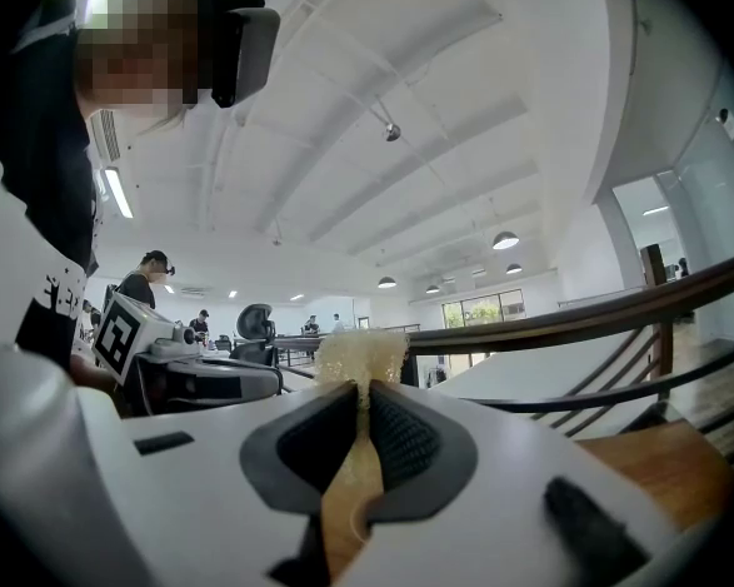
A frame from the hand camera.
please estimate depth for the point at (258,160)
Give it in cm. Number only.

246.3

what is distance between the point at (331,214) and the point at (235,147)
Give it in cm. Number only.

275.5

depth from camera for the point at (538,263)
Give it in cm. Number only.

504.1

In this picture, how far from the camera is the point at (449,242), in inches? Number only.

215.2

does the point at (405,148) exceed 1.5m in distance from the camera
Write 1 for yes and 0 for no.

1

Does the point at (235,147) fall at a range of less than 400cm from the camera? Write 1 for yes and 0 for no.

1

